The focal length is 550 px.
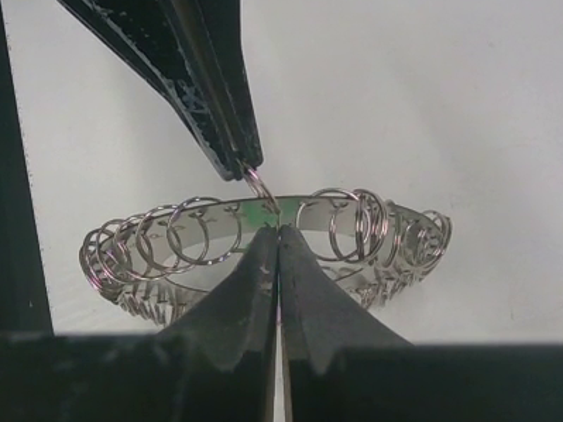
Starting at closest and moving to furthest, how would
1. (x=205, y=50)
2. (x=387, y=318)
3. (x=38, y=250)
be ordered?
(x=205, y=50)
(x=387, y=318)
(x=38, y=250)

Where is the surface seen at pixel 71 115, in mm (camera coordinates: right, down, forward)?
(-134, -61, 347)

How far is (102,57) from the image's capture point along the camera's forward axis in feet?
1.20

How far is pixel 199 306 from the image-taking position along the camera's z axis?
0.309 feet

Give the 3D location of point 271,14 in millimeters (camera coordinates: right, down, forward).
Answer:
(-7, -136, 374)

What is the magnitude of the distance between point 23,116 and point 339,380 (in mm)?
361

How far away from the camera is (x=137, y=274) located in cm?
19.7

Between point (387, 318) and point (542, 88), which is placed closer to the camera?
point (387, 318)

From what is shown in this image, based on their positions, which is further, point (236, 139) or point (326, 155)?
point (326, 155)

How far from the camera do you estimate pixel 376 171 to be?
1.053 feet

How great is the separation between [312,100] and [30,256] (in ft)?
0.62

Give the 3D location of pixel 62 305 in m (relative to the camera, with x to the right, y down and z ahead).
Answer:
(-0.117, 0.050, 0.297)

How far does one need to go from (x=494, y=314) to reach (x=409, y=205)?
72 millimetres

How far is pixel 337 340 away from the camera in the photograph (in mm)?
79

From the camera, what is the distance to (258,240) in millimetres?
135

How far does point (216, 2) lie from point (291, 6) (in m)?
0.28

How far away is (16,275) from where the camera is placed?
1.005ft

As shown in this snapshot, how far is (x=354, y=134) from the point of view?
13.04 inches

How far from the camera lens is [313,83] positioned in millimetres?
348

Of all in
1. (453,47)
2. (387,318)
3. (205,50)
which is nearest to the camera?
(205,50)

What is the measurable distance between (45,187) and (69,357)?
32.0 cm

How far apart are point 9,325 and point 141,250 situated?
154mm

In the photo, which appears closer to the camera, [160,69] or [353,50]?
[160,69]
